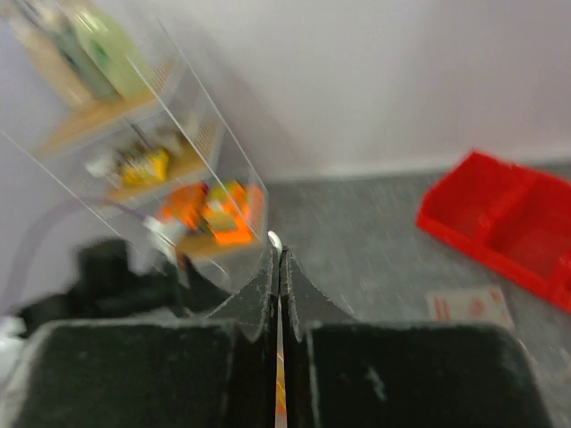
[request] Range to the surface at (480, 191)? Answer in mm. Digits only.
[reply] 699
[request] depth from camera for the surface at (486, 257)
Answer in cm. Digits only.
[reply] 57.4
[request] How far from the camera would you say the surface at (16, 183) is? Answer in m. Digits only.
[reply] 0.760
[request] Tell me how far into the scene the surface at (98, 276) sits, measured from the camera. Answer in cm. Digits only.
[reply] 46.5
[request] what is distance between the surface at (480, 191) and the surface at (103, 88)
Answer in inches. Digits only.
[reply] 30.0
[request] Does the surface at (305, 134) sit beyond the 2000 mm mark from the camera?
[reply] Nope.
